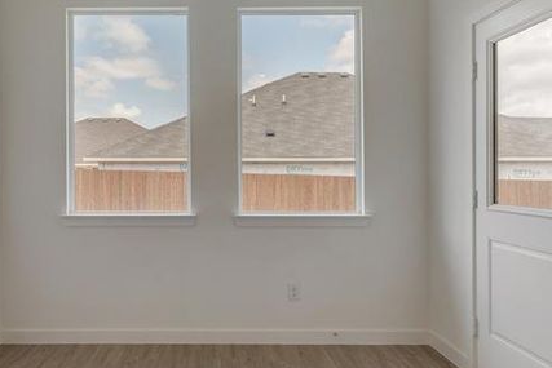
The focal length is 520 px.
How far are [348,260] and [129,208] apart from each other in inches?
61.9

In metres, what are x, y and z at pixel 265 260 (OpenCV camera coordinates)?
(-0.09, 0.53, 3.66)

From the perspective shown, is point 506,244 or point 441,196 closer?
point 506,244

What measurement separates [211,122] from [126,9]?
99cm

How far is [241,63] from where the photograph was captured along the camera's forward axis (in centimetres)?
369

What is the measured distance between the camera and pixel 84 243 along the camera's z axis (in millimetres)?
3533

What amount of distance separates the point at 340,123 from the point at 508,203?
1.32 metres

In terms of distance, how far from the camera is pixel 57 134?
352cm

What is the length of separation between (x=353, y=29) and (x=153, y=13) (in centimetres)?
143

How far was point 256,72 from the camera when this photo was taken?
146 inches

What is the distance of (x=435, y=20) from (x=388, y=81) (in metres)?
0.50

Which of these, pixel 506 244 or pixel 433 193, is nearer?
pixel 506 244

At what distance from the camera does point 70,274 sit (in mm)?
3521

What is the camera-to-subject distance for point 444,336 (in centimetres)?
355

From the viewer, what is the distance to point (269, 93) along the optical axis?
3737mm

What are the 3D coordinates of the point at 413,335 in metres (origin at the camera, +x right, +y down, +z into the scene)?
(0.92, 1.05, 3.76)

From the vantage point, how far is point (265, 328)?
365 centimetres

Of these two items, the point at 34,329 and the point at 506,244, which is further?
the point at 34,329

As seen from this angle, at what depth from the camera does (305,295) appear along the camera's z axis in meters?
3.68

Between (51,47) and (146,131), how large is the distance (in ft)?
2.88

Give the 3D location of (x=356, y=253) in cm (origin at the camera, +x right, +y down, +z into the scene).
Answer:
(53, 48, 372)
